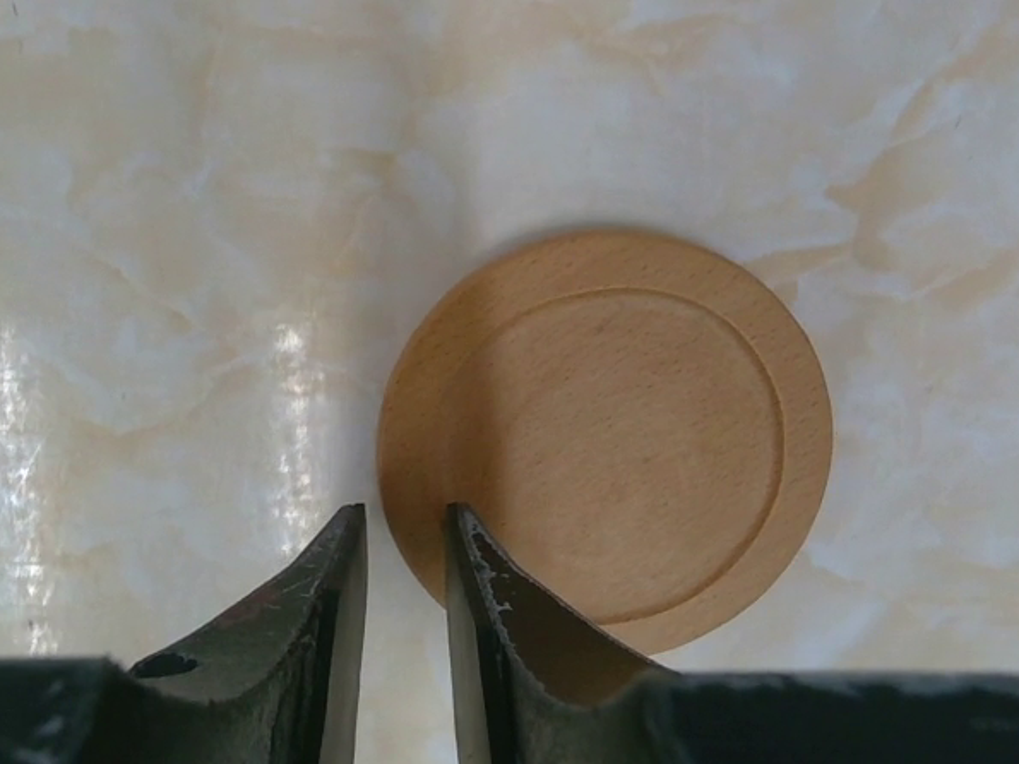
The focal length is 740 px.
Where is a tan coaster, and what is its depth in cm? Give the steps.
Position in the image: (608, 411)
Endpoints: (392, 377), (822, 487)
Span in the image = √((822 − 392)² + (487 − 377)²) = 444 px
Actual span ≈ 9.0 cm
Depth = focal length × actual span ÷ span in the image = 740 × 9.0 ÷ 444 = 15.0 cm
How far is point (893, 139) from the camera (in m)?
0.137
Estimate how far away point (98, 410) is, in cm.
15.4
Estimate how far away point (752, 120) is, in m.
0.137
